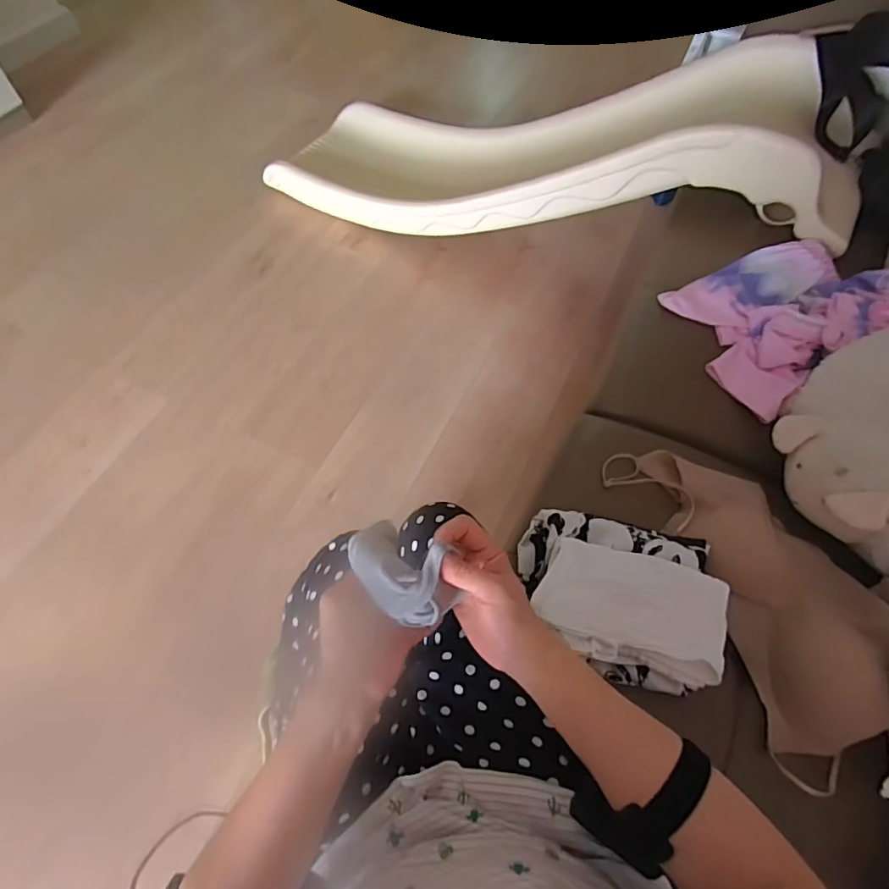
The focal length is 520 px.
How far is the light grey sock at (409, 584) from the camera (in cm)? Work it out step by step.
Endpoints: (354, 534), (441, 621)
True size ≈ 9.2 cm
Size in the image = sqrt((441 - 354)^2 + (621 - 534)^2) = 123 px
Distance = focal length * true size / size in the image = 520 * 9.2 / 123 = 38.9 cm
